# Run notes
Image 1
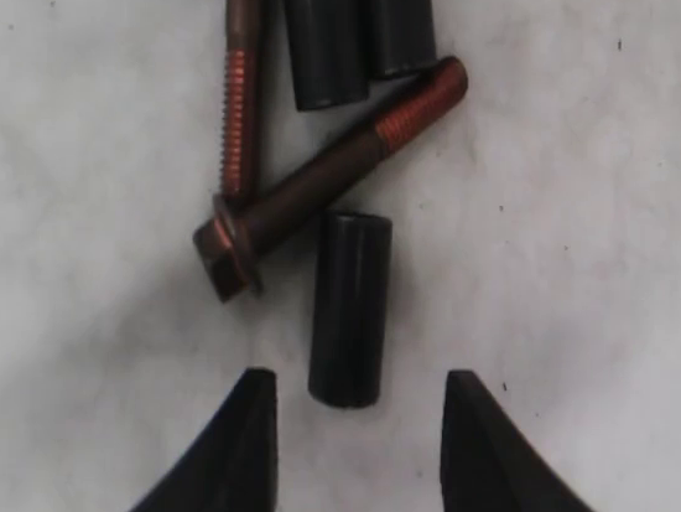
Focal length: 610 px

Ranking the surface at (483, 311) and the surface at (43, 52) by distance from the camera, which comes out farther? surface at (483, 311)
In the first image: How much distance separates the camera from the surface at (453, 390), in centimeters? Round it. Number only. 11
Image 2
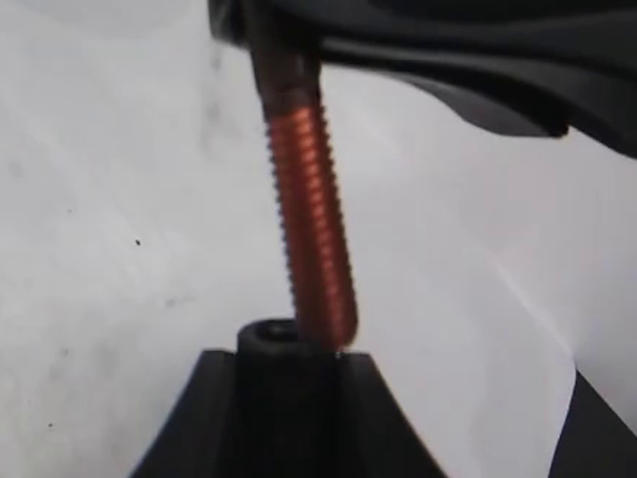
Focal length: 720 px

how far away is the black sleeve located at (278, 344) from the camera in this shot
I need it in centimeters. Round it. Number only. 10
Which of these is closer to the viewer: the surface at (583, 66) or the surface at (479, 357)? surface at (583, 66)
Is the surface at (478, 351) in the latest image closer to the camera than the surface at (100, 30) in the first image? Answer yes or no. No
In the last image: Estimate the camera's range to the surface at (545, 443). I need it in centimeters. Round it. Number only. 45
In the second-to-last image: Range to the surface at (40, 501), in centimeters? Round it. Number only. 14
